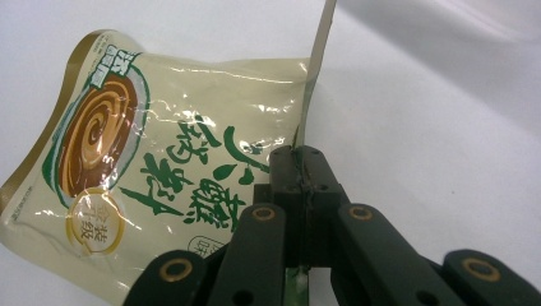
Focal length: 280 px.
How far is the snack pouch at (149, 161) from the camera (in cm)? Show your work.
Physical size ≈ 11.5 cm
Endpoints: (84, 287), (202, 62)
Size in pixels = sqrt((202 - 84)^2 + (287 - 62)^2) = 254 px
Distance from the camera = focal length * physical size / size in pixels = 280 * 11.5 / 254 = 12.7 cm
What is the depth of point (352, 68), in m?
0.135
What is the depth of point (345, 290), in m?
0.067
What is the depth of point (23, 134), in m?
0.154
